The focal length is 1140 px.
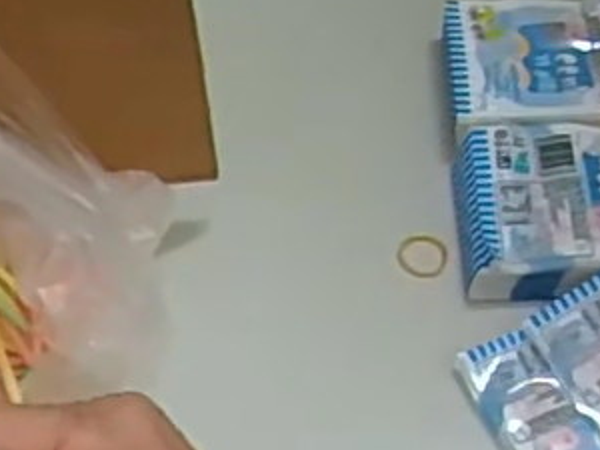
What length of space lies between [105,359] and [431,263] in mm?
150

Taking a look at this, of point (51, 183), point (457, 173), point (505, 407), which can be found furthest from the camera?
point (457, 173)

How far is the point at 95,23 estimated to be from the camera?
0.375 meters

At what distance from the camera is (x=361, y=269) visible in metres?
0.472

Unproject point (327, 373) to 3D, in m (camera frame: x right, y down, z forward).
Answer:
(0.011, 0.058, 0.441)

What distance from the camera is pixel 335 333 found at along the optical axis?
45.3 centimetres

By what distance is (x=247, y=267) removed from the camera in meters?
0.468

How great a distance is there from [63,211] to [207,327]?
0.095 metres

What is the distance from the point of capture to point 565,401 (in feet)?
1.432

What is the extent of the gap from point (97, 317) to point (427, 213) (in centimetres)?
16.2

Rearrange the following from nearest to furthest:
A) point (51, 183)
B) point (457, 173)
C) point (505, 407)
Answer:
point (51, 183)
point (505, 407)
point (457, 173)

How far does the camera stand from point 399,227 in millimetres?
484

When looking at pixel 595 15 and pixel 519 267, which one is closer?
pixel 519 267

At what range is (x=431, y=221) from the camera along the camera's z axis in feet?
1.592

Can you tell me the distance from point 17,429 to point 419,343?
0.187 metres

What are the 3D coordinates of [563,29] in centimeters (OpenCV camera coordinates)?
(11.7, -8.7, 51.3)

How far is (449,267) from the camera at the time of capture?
474 millimetres

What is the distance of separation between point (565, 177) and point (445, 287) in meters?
0.066

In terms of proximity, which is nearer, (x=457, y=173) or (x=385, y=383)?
(x=385, y=383)

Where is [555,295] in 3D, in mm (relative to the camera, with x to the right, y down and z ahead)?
(102, 28, 455)

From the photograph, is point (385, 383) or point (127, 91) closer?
point (127, 91)

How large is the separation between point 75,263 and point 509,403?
0.175 meters

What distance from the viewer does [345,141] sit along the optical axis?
501 mm
